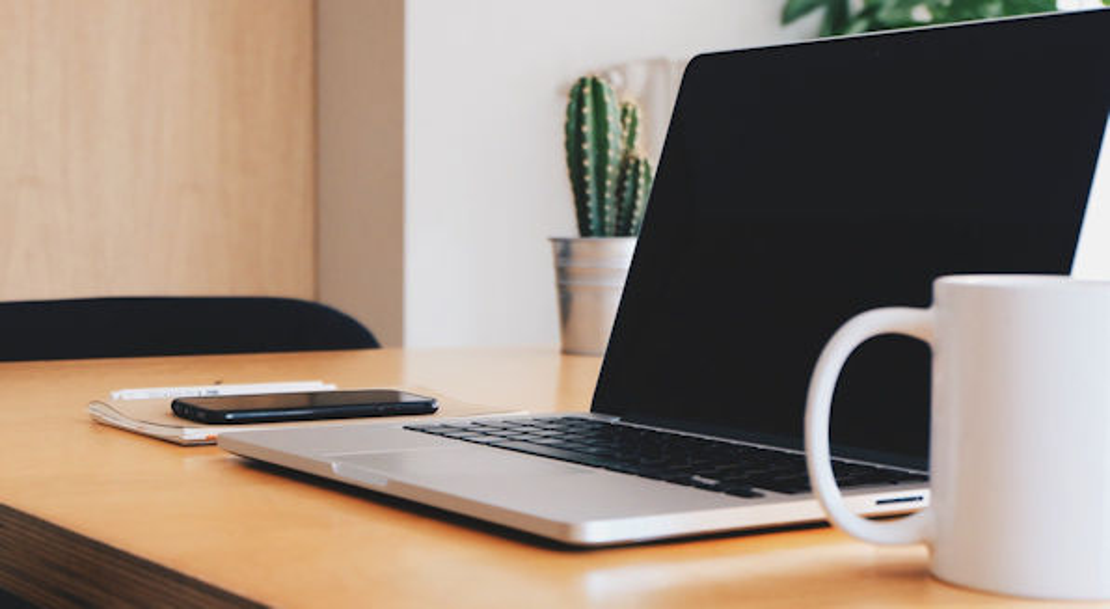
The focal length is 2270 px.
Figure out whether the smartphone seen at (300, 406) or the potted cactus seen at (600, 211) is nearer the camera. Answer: The smartphone.
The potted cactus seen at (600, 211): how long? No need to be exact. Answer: 215 millimetres.
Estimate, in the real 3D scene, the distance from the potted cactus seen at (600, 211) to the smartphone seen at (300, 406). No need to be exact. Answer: 702 millimetres.
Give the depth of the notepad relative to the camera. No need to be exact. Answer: 1076 millimetres.
